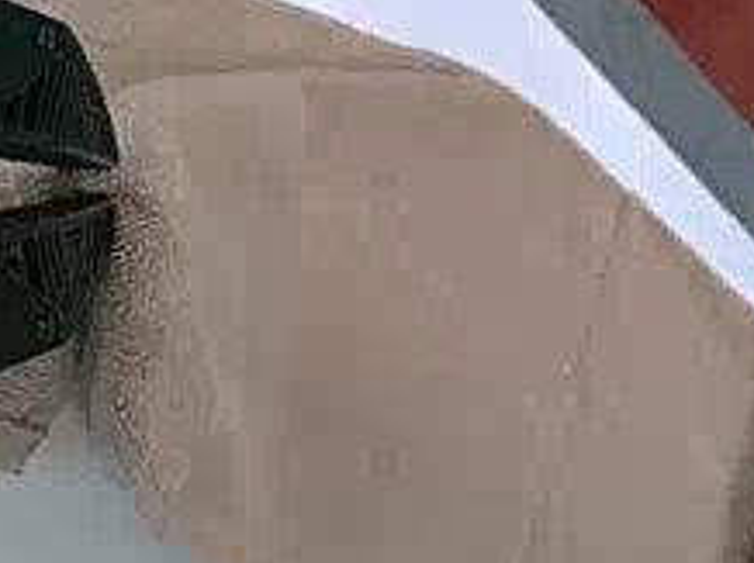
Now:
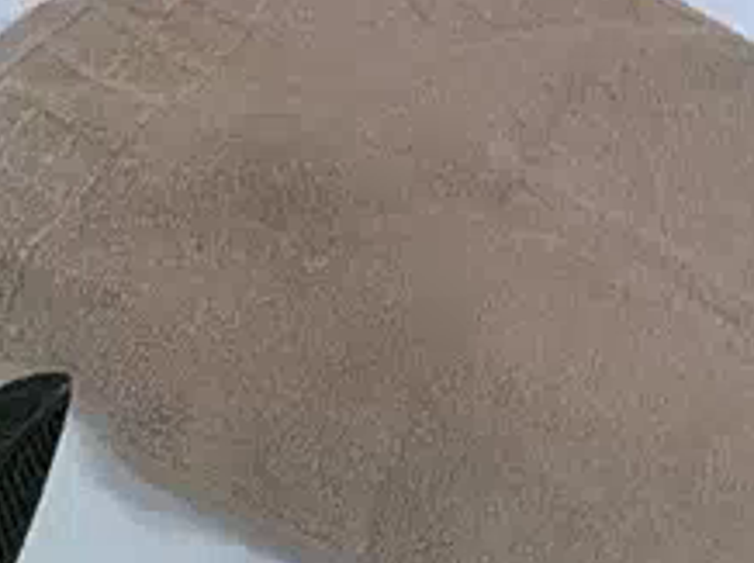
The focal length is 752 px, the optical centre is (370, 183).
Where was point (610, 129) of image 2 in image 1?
[364, 175]
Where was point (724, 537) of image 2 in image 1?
[410, 533]
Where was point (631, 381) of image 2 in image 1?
[350, 400]
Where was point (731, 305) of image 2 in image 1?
[445, 337]
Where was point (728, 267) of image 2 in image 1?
[447, 304]
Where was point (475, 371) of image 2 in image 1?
[211, 388]
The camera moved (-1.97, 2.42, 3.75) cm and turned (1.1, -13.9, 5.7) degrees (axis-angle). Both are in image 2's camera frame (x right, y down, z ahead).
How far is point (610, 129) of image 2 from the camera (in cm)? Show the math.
Match in image 1: (364, 175)
Lens distortion: small
With the camera's turn undone = (364, 175) rotated by (-1.1, 13.9, -5.7) degrees = (549, 181)
Parallax in x = 549 − 610 = -61 px
Pixels from centre = 549 − 370 = 179 px
Depth = (focal length × move right − pixels from centre × move ahead) ÷ parallax = (752 × (-1.97) − 179 × 3.75) ÷ (-61) = (-1481.44 − 671.25) ÷ (-61) = -2152.69 ÷ (-61) = 35.3 cm
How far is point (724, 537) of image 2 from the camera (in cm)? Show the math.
Match in image 1: (410, 533)
Lens distortion: small
With the camera's turn undone = (410, 533) rotated by (-1.1, 13.9, -5.7) degrees = (638, 553)
Parallax in x = 638 − 724 = -86 px
Pixels from centre = 638 − 370 = 268 px
Depth = (focal length × move right − pixels from centre × move ahead) ÷ parallax = (752 × (-1.97) − 268 × 3.75) ÷ (-86) = (-1481.44 − 1005) ÷ (-86) = -2486.44 ÷ (-86) = 28.9 cm
